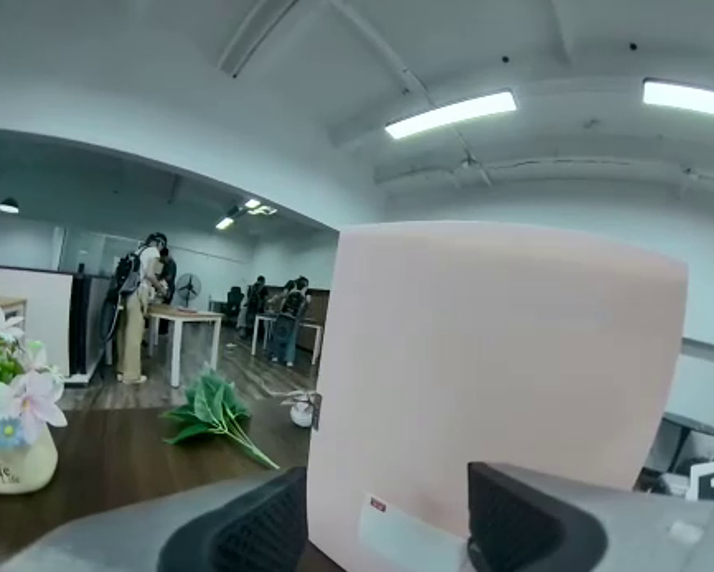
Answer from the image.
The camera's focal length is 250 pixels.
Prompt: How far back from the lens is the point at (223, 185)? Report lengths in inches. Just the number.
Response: 97.3

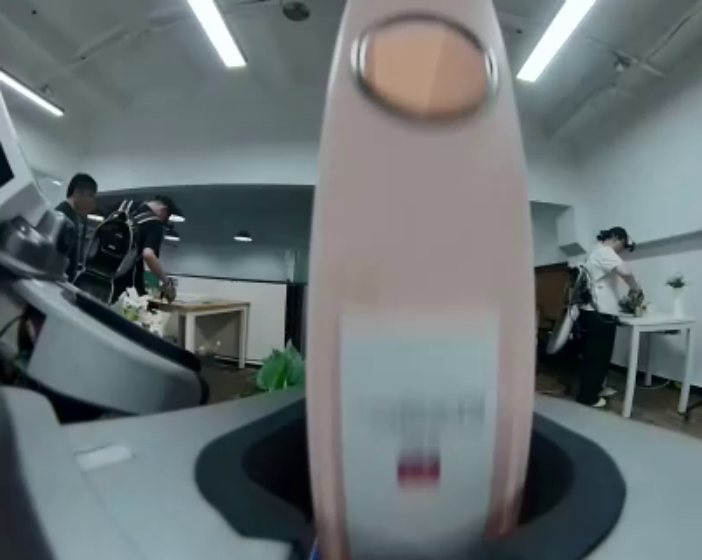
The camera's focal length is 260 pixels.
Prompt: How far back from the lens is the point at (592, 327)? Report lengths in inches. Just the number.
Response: 59.4

